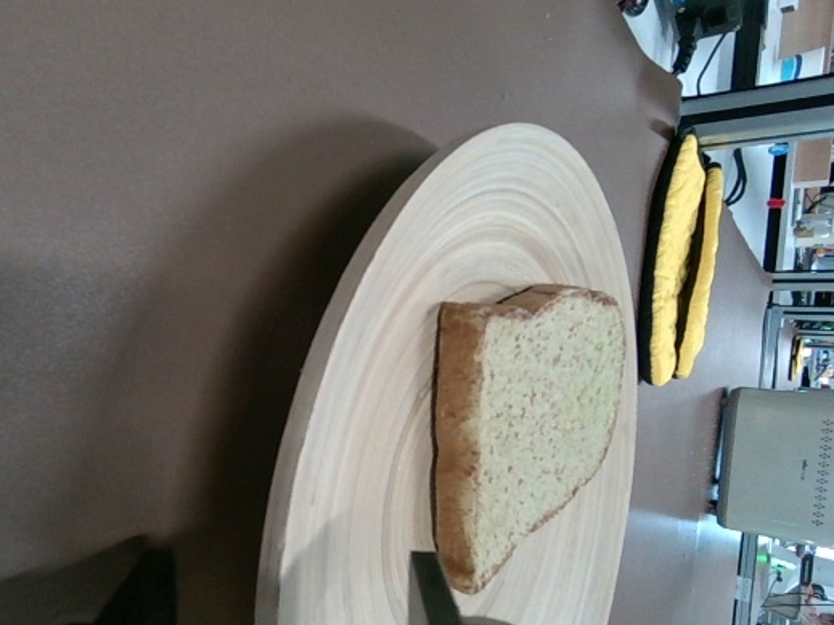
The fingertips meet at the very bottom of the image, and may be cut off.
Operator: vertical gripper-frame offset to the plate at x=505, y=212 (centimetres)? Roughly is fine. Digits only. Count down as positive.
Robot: -12
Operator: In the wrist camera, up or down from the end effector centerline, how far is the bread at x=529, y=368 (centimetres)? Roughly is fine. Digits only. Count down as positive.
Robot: -5
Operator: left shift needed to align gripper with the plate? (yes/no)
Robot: No
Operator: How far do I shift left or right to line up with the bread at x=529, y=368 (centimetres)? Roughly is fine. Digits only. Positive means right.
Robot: +9
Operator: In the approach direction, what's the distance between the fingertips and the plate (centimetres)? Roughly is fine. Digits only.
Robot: 9
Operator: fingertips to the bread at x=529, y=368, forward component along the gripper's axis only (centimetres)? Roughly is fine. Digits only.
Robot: 10
